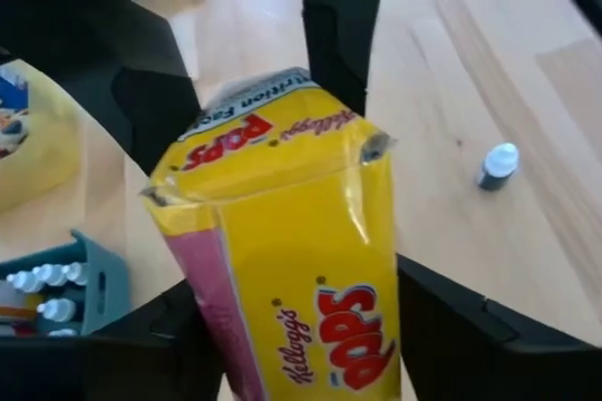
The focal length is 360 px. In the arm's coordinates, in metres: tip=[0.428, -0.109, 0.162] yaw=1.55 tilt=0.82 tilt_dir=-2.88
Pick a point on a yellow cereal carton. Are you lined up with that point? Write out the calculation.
Yellow cereal carton: pixel (269, 193)
Going straight down, the gripper lands at: (309, 267)
Offset right in the image ≈ 0.005 m (as if seen from straight overhead; perspective puts the point's pixel left of the landing spot)
Offset up in the image ≈ -0.003 m
Image right, in the arm's axes = (cos(yaw), sin(yaw)) = (cos(1.55), sin(1.55)) = (0.021, 1.000)
Image up, in the arm's axes = (-sin(yaw), cos(yaw)) = (-1.000, 0.021)
Move = offset right · image right + offset up · image up = 0.005 · (0.021, 1.000) + (-0.003) · (-1.000, 0.021) = (0.003, 0.005) m
Goal = tip + move = (0.428, -0.109) + (0.003, 0.005) = (0.431, -0.104) m
Length of the move = √(0.003² + 0.005²) = 0.006 m
Lined up (within 0.02 m)? 0.006 < 0.02, so yes
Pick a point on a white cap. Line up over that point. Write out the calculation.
White cap: pixel (502, 157)
Going straight down, the gripper lands at: (309, 267)
Offset right in the image ≈ 0.101 m
Offset up in the image ≈ 0.092 m
Image right, in the arm's axes = (cos(yaw), sin(yaw)) = (cos(1.55), sin(1.55)) = (0.021, 1.000)
Image up, in the arm's axes = (-sin(yaw), cos(yaw)) = (-1.000, 0.021)
Move = offset right · image right + offset up · image up = 0.101 · (0.021, 1.000) + 0.092 · (-1.000, 0.021) = (-0.090, 0.103) m
Goal = tip + move = (0.428, -0.109) + (-0.090, 0.103) = (0.338, -0.006) m
Length of the move = √((-0.090)² + 0.103²) = 0.137 m
Lined up before moving (within 0.02 m)? 0.137 ≥ 0.02, so no
